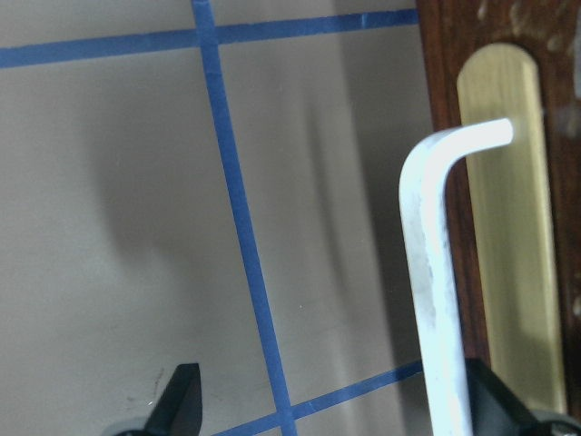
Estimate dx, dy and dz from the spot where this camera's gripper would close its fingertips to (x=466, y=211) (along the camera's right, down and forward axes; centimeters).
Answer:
(5.6, -6.1, 0.5)

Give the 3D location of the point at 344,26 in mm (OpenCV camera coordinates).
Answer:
(32, -119, 260)

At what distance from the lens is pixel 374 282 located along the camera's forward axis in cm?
28.4

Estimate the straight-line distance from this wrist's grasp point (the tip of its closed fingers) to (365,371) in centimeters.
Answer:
14.2

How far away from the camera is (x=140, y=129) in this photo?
23.0 cm

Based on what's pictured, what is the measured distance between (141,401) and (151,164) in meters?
0.138

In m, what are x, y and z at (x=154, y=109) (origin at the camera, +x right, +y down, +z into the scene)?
(-0.076, -0.061, 0.232)

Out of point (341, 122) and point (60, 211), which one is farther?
point (341, 122)

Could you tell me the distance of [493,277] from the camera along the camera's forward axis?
0.525 feet

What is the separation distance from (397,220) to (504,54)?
158 millimetres

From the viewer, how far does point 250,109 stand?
0.811 feet

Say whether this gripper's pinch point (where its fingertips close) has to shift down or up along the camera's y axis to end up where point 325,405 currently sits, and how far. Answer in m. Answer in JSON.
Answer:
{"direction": "down", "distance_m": 0.067}

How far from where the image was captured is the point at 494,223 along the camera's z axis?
15.4cm

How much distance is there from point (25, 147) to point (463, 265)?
21.9cm

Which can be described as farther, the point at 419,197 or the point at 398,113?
the point at 398,113

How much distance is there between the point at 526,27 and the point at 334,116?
0.139 meters

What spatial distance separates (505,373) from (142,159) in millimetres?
202

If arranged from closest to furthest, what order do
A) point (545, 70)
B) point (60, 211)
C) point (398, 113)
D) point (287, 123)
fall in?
point (545, 70) < point (60, 211) < point (287, 123) < point (398, 113)

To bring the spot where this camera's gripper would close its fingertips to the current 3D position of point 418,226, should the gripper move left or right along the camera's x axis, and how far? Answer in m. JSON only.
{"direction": "right", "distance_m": 0.028}

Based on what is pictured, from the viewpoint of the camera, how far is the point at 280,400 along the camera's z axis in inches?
10.69

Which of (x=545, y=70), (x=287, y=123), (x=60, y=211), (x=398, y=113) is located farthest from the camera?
(x=398, y=113)

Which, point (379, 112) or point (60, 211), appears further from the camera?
point (379, 112)

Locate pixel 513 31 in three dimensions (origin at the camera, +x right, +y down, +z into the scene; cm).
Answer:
(7.1, -6.1, 13.6)

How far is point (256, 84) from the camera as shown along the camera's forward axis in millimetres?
247

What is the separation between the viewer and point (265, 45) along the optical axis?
0.808 feet

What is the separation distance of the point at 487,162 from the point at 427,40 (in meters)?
0.062

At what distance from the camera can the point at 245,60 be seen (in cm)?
24.4
